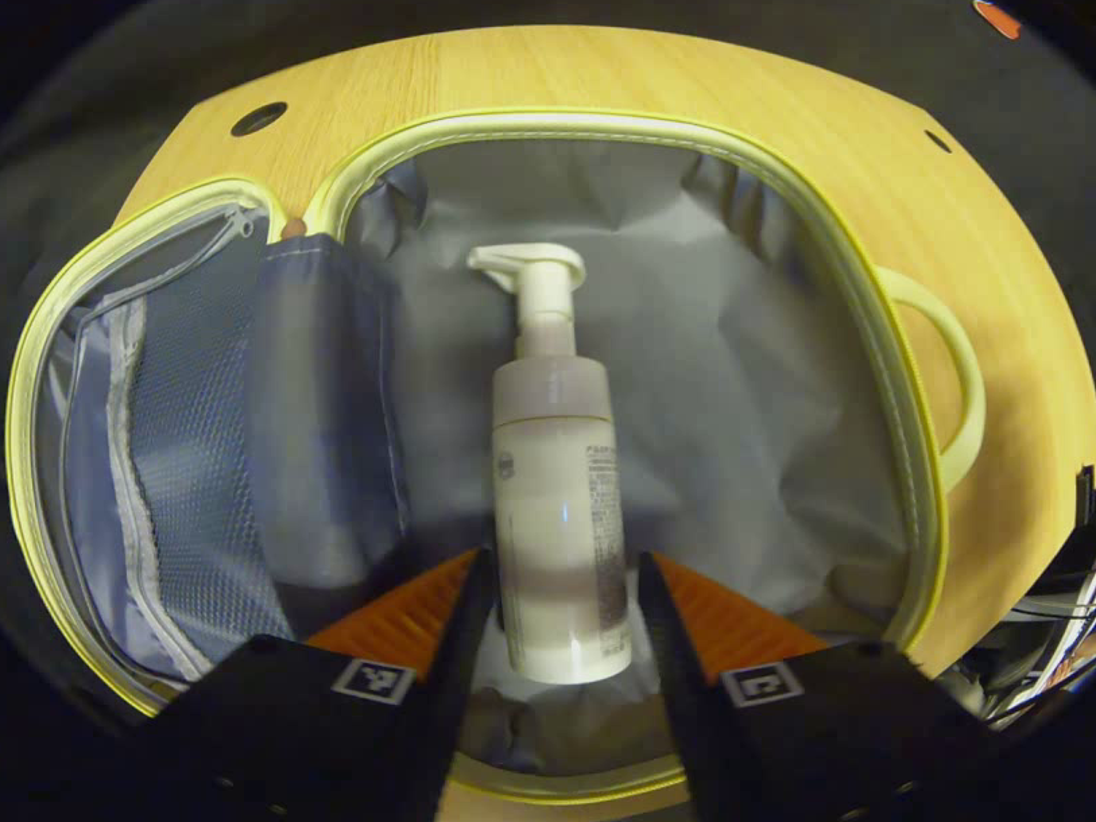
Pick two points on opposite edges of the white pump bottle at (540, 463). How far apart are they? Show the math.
Actual size ≈ 4.0 cm
Edge pixels: (494, 468), (614, 456)
Apparent size = √((614 − 494)² + (468 − 456)²) = 121 px
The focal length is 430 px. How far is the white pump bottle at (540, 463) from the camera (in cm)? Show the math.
Distance = focal length × actual size / apparent size = 430 × 4.0 / 121 = 14.2 cm
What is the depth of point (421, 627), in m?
0.087
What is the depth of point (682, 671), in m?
0.073
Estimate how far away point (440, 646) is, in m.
0.080
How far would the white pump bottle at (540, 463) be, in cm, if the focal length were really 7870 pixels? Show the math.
Distance = focal length × actual size / apparent size = 7870 × 4.0 / 121 = 260.2 cm
